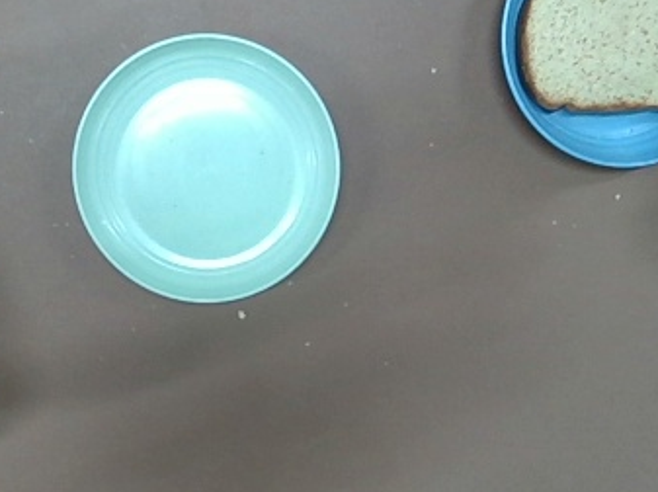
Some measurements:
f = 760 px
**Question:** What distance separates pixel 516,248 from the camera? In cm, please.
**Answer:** 62.5 centimeters.

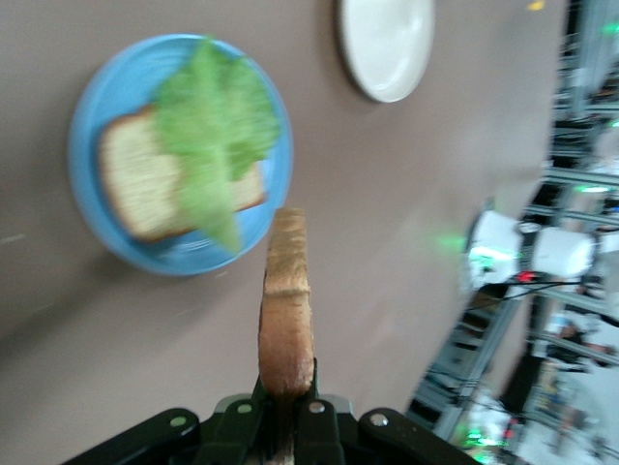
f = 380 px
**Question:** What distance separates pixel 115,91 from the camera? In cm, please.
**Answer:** 27.4 centimeters.

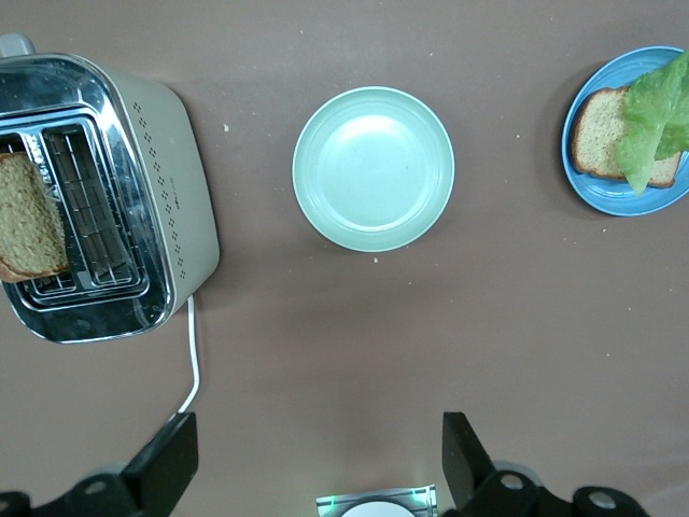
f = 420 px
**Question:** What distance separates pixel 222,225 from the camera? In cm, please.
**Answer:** 54.8 centimeters.

